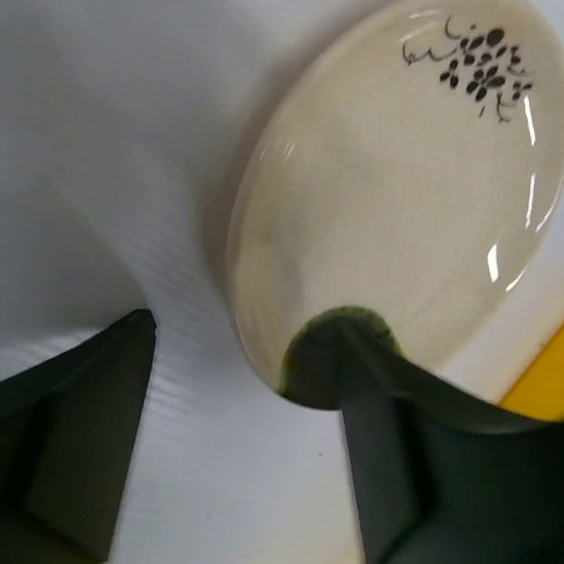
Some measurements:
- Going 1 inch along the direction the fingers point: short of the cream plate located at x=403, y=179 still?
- yep
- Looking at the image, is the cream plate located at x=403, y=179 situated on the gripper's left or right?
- That's right.
